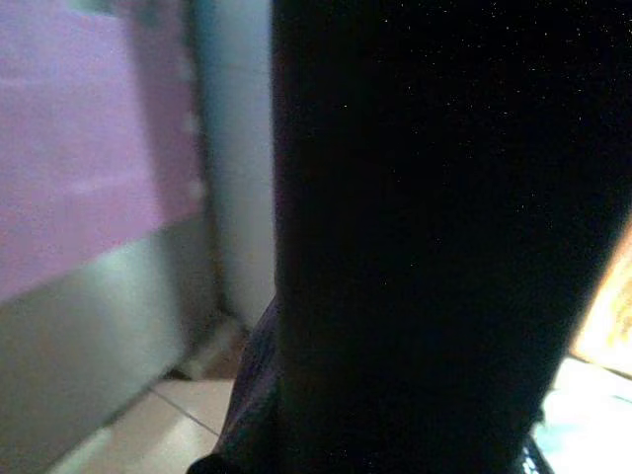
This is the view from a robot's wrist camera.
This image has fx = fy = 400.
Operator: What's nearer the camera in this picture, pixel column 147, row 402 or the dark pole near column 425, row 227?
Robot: The dark pole near column 425, row 227.
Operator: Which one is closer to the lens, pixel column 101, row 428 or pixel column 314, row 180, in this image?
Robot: Pixel column 314, row 180.
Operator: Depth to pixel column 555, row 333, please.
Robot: 6.1 cm.
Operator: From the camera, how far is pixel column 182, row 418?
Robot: 92.5 cm.
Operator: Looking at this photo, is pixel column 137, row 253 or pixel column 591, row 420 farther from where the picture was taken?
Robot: Pixel column 591, row 420.
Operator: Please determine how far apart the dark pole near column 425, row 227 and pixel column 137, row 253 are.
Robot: 81.4 cm.
